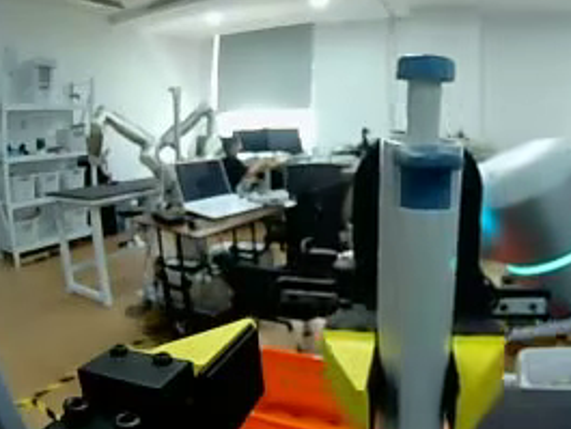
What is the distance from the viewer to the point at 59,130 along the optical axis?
4.487m

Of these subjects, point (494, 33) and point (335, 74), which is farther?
point (335, 74)

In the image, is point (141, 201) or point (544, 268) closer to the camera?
point (544, 268)

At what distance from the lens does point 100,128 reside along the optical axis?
2692 mm

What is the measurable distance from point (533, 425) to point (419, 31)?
5.054 metres

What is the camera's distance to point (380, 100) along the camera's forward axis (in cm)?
517.1

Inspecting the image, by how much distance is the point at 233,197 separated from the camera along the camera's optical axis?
2580mm

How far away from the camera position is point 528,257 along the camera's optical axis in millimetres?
343

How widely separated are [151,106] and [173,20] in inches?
44.94

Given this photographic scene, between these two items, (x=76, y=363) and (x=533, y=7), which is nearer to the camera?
(x=76, y=363)

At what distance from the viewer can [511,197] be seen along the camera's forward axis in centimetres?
33.8

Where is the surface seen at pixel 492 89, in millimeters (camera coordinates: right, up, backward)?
(2236, 1371, -4506)

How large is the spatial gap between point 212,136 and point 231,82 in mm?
2970

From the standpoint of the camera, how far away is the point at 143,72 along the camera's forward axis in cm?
559.0

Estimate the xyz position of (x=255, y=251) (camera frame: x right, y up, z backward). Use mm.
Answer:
(-192, -227, -2846)

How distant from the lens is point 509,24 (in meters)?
4.277

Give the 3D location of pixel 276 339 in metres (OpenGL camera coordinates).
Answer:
(-0.074, -0.698, -2.525)

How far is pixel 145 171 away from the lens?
546.1 cm

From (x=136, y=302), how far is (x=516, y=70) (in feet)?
14.288

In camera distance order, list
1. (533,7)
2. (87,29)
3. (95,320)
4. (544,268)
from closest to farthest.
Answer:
(544,268)
(95,320)
(533,7)
(87,29)

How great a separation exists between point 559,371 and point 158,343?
2.043 m

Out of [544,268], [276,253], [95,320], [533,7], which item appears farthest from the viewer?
[533,7]

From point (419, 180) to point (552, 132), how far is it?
5084 millimetres
